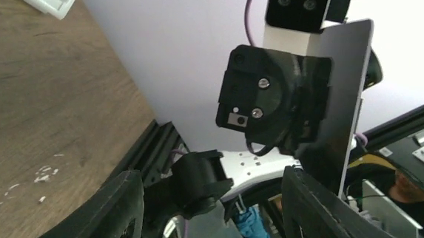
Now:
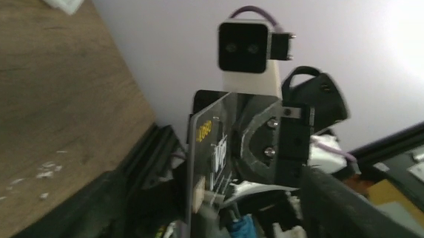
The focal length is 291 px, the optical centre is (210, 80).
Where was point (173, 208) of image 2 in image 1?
[173, 204]
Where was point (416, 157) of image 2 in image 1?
[419, 139]
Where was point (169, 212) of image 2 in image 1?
[170, 208]
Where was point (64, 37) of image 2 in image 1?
[57, 41]
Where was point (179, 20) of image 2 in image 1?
[172, 17]
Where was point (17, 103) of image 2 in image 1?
[10, 110]
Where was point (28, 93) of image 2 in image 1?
[21, 100]
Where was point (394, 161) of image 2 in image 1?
[398, 145]
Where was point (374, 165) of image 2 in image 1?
[378, 150]
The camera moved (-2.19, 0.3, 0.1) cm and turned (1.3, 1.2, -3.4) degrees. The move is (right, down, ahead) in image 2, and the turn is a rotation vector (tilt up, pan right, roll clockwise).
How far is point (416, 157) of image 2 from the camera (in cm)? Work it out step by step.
Match in image 1: (419, 139)
Lens distortion: small
With the camera's turn undone = (419, 139) rotated by (-1.3, -1.2, 3.4) degrees = (407, 157)
Disparity in x = 407 - 416 = -9 px, too small to triangulate
Depth by eye: about 74.5 cm
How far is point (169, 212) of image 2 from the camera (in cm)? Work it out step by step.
Match in image 1: (170, 208)
Lens distortion: small
With the camera's turn undone = (170, 208) rotated by (-1.3, -1.2, 3.4) degrees = (155, 214)
Disparity in x = 155 - 169 = -14 px
Pixels from centre = 155 - 210 = -55 px
Depth = (focal length * move right - pixels from centre * move ahead) / disparity = (291 * (-2.19) - (-55) * 0.1) / (-14) = (-637.29 - (-5.5)) / (-14) = -631.79 / (-14) = 45.1 cm
